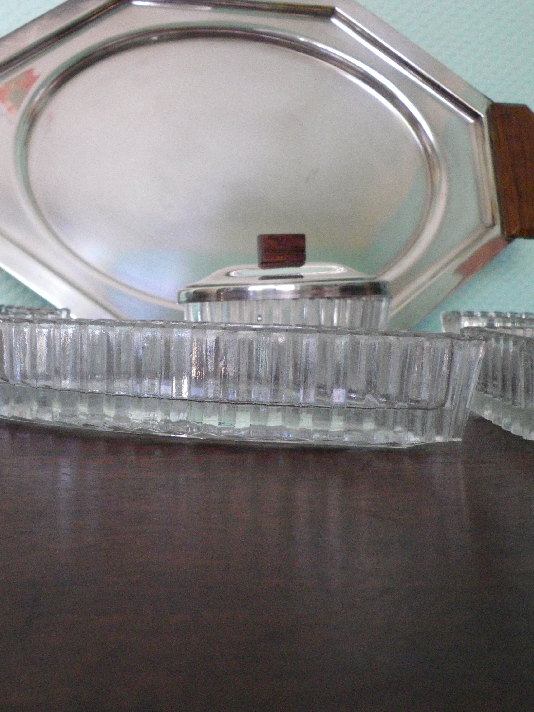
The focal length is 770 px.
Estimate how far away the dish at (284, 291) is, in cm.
41.3
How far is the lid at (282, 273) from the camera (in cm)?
40.8
